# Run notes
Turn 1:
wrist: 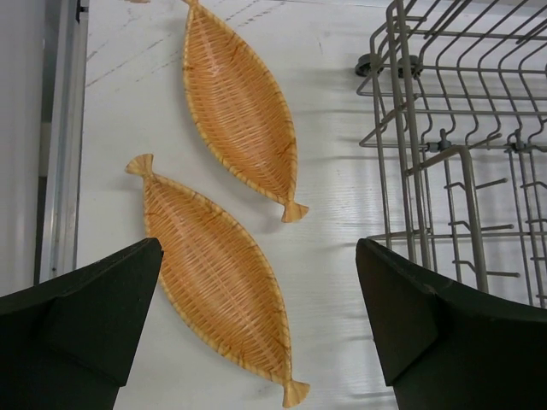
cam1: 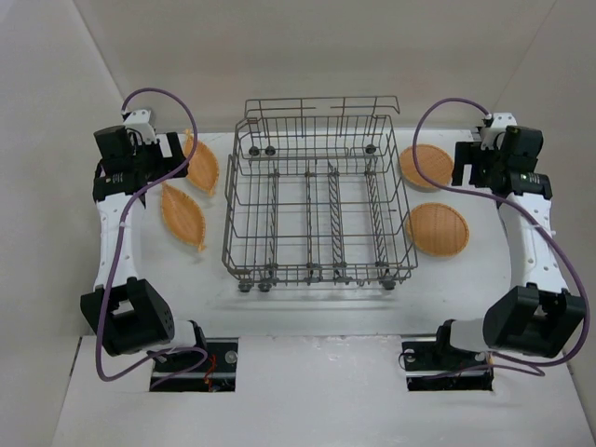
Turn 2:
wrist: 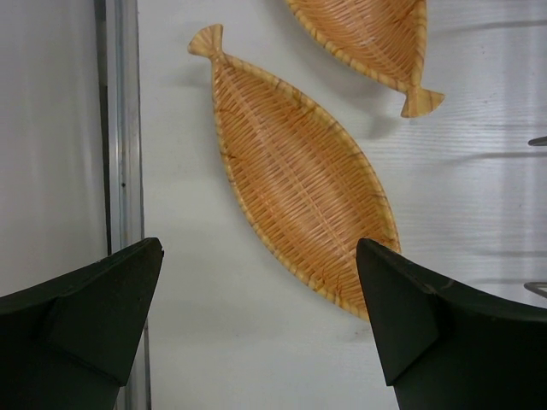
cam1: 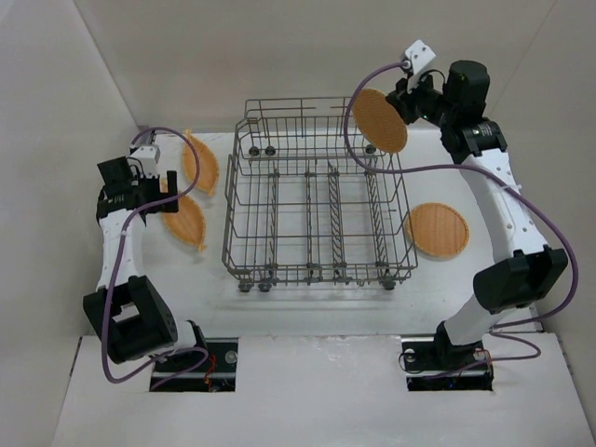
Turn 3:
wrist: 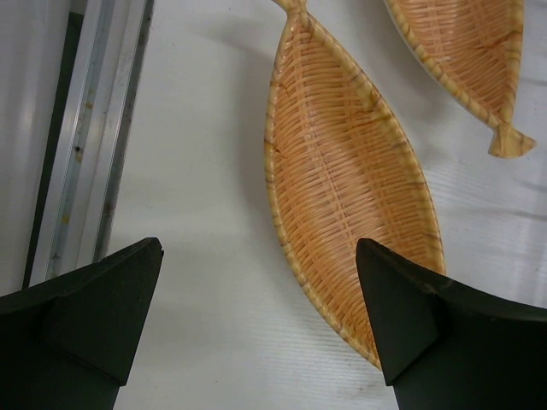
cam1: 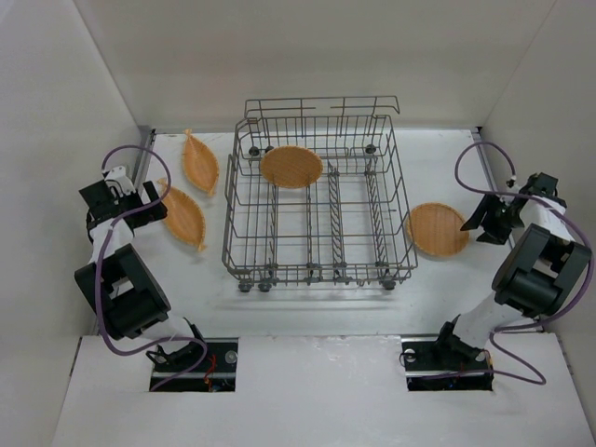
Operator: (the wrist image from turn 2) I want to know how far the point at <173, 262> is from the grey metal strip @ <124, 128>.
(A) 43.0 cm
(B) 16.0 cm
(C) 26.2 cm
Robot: B
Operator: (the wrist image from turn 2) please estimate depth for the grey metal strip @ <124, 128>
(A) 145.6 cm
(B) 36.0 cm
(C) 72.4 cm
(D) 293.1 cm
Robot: B
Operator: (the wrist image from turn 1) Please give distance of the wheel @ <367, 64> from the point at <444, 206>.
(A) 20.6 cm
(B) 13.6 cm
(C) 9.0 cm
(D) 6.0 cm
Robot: A
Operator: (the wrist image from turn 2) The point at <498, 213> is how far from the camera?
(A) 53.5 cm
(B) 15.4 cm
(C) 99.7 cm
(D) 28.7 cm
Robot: D
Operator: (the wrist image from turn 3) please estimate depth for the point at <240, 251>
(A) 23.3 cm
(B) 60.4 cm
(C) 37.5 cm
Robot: A
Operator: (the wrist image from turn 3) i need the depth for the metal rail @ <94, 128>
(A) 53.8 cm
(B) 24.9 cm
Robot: B
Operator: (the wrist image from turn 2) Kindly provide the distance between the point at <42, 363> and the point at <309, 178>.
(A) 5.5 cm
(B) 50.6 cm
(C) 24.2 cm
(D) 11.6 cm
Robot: C
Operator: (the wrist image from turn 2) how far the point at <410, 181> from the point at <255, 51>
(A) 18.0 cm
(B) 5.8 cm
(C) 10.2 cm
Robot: A
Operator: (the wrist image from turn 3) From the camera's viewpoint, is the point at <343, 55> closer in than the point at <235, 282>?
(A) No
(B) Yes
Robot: B
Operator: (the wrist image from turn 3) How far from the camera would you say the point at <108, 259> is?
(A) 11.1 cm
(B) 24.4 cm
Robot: A
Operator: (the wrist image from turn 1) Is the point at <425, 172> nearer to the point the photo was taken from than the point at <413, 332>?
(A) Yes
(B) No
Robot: B
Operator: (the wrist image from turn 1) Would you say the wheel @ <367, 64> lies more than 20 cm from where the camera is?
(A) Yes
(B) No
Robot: A
